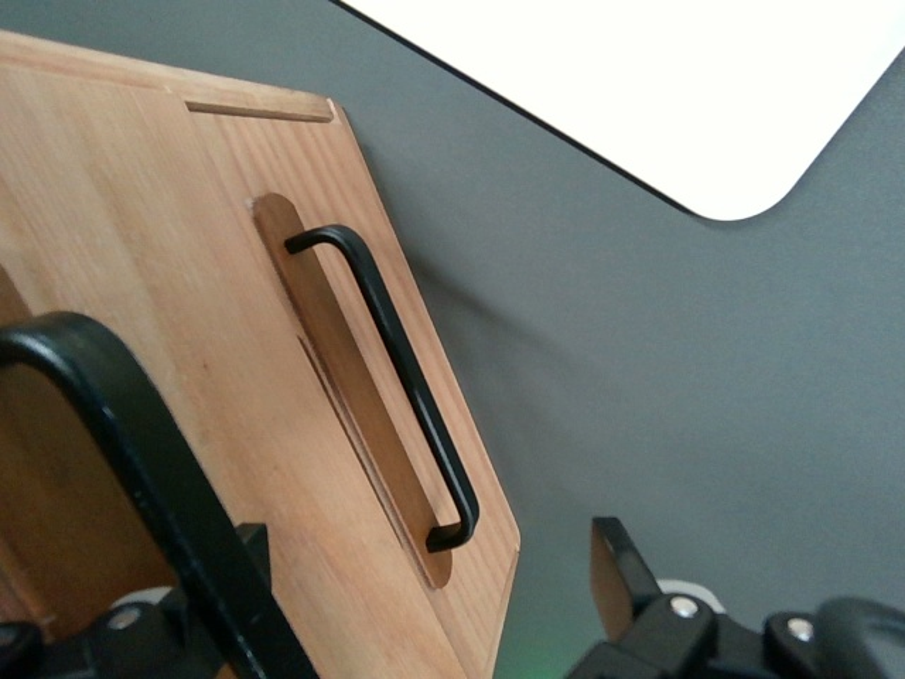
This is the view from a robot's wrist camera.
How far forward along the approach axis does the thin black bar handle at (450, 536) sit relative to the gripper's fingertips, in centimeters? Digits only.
10.9

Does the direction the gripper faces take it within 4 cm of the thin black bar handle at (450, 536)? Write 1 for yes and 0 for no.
0

